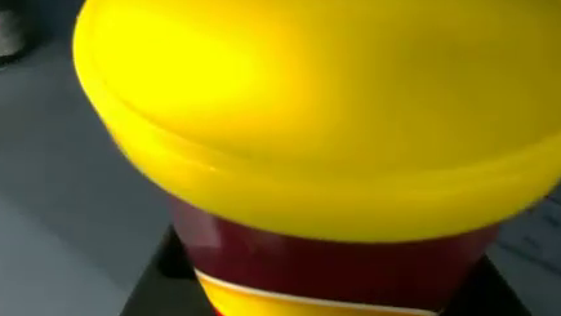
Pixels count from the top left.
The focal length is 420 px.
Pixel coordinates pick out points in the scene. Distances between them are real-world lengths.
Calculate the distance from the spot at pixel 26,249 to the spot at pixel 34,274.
around 20mm

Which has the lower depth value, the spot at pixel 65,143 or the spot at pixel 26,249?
the spot at pixel 26,249

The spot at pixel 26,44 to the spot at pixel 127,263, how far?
around 260mm

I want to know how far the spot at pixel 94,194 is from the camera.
around 291mm

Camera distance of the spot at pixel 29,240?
around 265mm

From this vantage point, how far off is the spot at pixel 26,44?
around 392mm

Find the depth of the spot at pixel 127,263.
around 254mm

